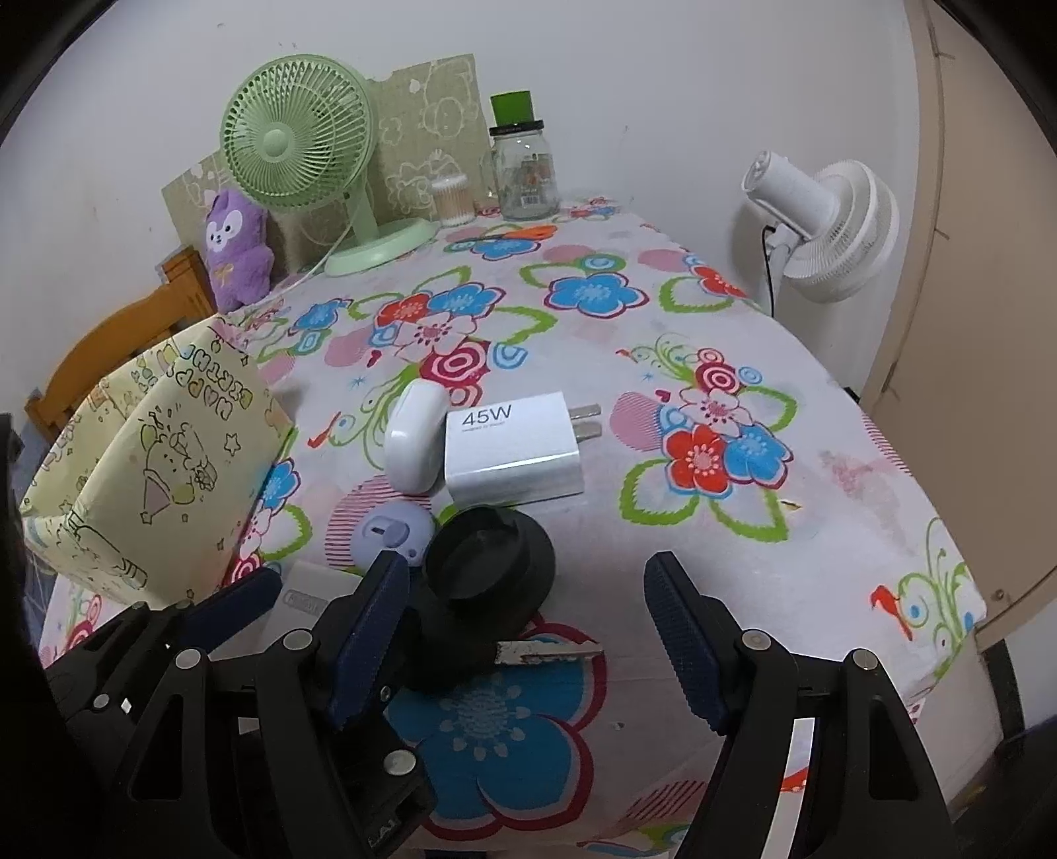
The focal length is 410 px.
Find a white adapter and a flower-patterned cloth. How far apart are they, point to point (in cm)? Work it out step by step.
White adapter: pixel (515, 451), depth ≈ 16.6 cm
Flower-patterned cloth: pixel (732, 457), depth ≈ 17.5 cm
Difference in the image plane ≈ 10.2 cm
Depth difference = 17.5 − 16.6 = 0.9 cm
Total distance = √(difference in the image plane² + depth difference²) = √(10.2² + 0.9²) = 10.2 cm
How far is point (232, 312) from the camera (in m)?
0.515
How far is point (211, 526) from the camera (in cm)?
16.4
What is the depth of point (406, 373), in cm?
26.3
